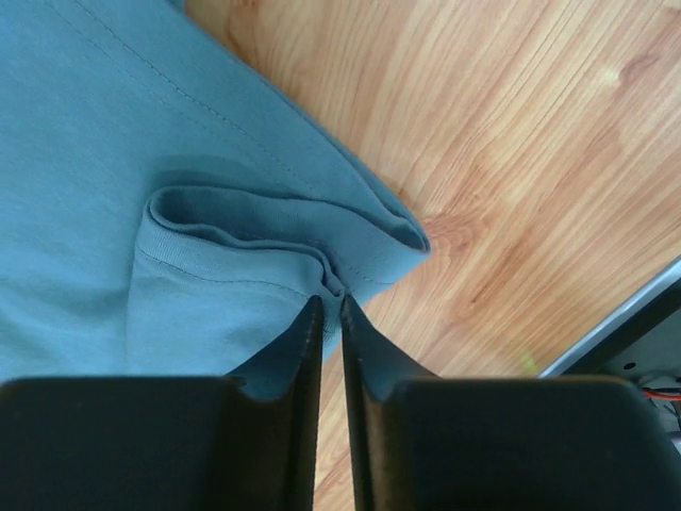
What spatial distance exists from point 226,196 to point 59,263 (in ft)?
0.235

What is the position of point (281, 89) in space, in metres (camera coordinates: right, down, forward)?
(-0.017, -0.050, 0.126)

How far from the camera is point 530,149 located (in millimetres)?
144

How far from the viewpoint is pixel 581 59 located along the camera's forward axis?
0.411 ft

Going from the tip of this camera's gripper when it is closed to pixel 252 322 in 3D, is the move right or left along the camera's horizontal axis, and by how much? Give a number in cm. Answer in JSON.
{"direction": "left", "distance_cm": 3.1}

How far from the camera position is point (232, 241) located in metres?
0.140

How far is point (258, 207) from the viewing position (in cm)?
14.0

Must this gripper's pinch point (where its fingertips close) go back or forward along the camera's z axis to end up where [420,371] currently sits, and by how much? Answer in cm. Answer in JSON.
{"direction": "back", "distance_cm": 6.4}

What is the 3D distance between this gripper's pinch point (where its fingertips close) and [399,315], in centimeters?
5.7

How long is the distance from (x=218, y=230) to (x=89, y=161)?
0.045 m

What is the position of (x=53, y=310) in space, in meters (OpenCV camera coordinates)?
(-0.114, 0.023, 0.164)

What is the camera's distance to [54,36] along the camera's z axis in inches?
4.21

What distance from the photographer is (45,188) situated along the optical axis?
5.25 inches

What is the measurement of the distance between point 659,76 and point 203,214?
0.154 metres

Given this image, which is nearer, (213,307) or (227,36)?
(227,36)

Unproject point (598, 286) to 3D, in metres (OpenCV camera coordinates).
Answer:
(0.124, 0.016, 0.192)

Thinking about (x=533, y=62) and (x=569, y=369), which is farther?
(x=569, y=369)

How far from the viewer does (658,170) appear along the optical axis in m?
0.153

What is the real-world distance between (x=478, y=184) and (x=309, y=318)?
8.1 cm

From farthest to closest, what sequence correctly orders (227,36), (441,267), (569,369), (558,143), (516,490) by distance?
(569,369) > (441,267) > (558,143) > (227,36) > (516,490)

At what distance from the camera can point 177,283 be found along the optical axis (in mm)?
146

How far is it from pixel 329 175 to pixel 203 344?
89 millimetres

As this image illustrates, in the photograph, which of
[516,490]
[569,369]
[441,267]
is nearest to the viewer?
[516,490]

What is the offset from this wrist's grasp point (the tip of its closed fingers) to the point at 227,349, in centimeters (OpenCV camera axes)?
(-4.5, 2.0, 2.5)

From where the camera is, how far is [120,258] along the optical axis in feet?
0.499

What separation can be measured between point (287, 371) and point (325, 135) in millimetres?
79

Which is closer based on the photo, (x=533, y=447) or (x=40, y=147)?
(x=533, y=447)
